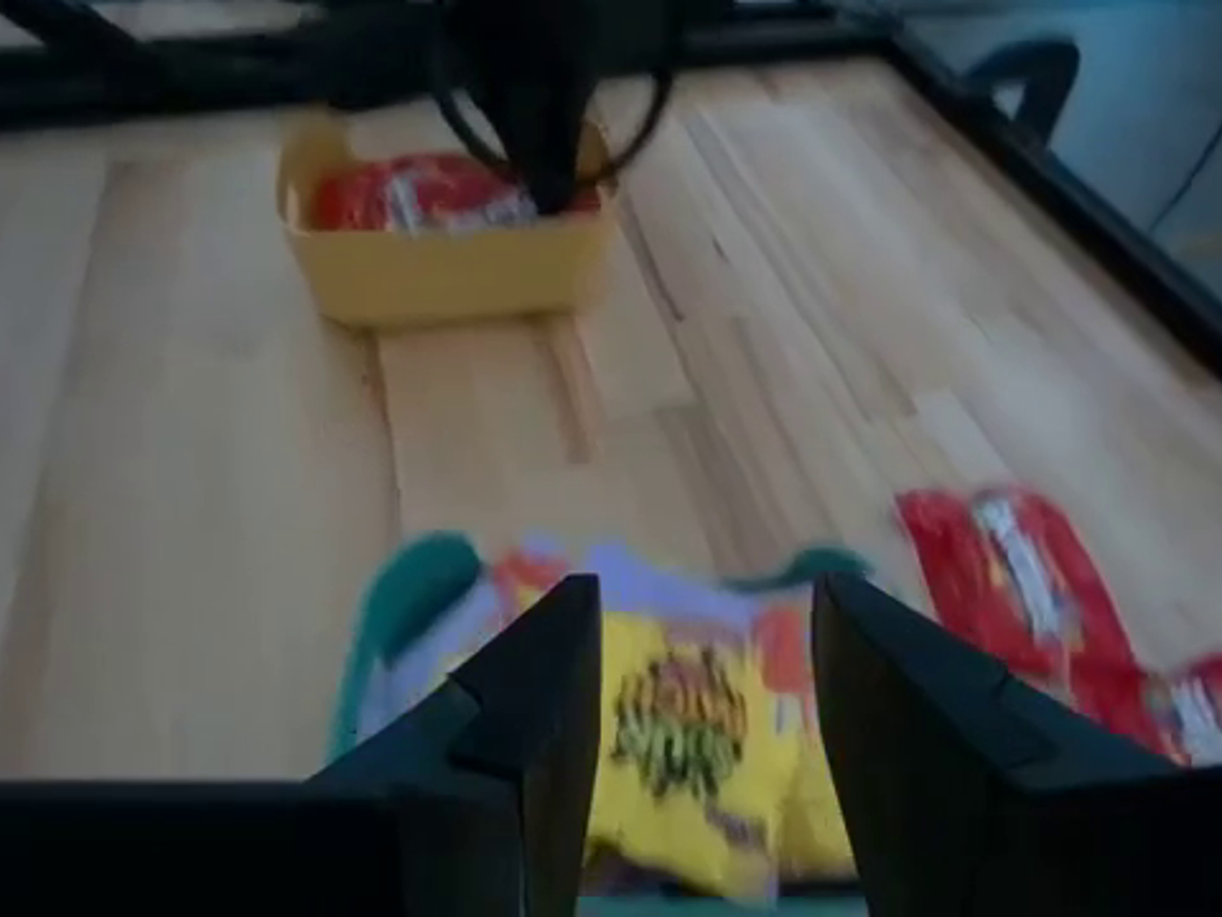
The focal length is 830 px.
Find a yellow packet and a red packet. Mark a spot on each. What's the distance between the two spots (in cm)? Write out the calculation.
Yellow packet: at (693, 767), depth ≈ 20.7 cm
Red packet: at (1011, 574), depth ≈ 30.3 cm
Offset in the image plane ≈ 13.2 cm
Depth offset = 30.3 − 20.7 = 9.6 cm
Distance = √(offset in the image plane² + depth offset²) = √(13.2² + 9.6²) = 16.3 cm
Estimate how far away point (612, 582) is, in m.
0.242
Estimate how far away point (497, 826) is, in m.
0.055
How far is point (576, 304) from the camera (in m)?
0.401
